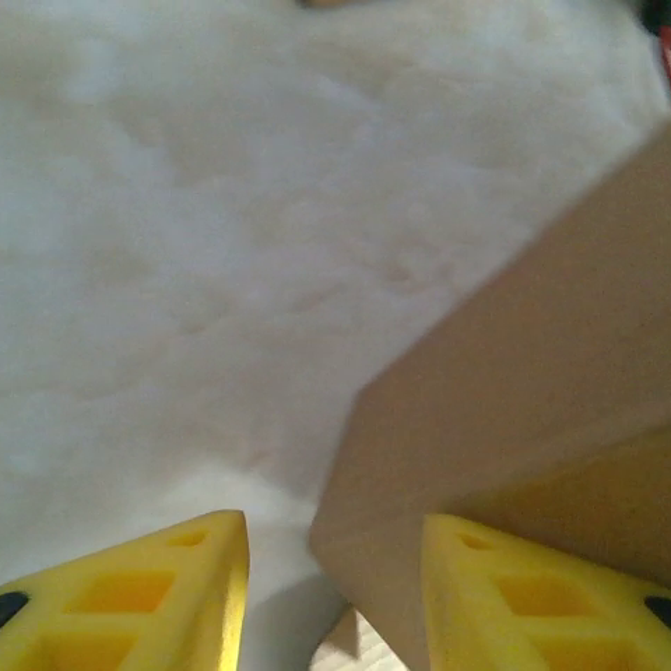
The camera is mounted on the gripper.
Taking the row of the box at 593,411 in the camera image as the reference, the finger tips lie below it.
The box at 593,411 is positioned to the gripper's right.
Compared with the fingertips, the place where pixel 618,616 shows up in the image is lower.
